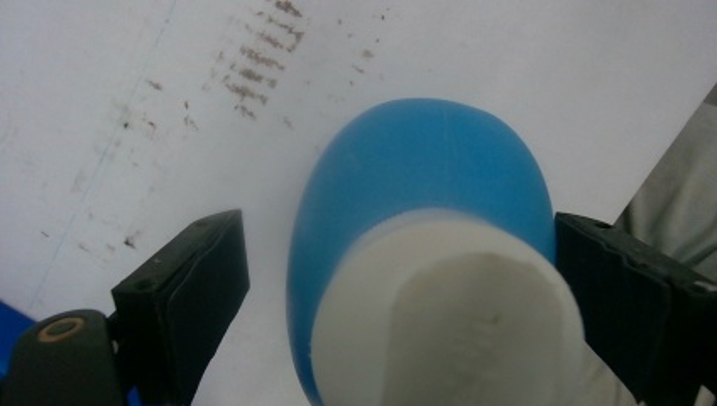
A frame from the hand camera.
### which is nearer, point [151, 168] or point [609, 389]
point [151, 168]

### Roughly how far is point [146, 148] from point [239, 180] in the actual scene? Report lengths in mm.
63 mm

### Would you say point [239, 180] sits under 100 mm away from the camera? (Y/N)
N

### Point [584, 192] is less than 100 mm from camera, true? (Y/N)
N

